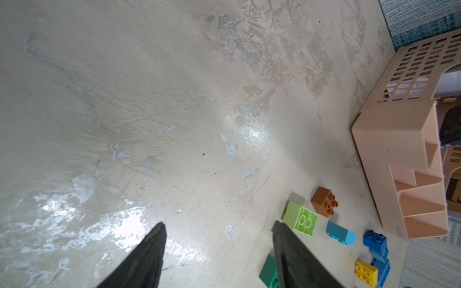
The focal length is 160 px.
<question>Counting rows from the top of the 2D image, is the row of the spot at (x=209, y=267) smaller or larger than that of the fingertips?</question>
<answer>Larger.</answer>
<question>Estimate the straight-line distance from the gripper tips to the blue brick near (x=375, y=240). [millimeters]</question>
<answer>About 443 millimeters.</answer>
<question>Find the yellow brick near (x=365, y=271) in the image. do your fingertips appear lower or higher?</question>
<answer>Higher.</answer>
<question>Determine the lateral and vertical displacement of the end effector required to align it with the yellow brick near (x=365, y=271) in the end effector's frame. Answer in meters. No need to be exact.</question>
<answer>Right by 0.30 meters, down by 0.30 meters.</answer>
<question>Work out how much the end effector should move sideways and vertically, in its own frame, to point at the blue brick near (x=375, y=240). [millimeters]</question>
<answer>Right by 330 millimeters, down by 252 millimeters.</answer>
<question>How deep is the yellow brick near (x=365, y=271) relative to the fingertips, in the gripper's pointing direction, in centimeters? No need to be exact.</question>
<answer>About 12 centimeters.</answer>
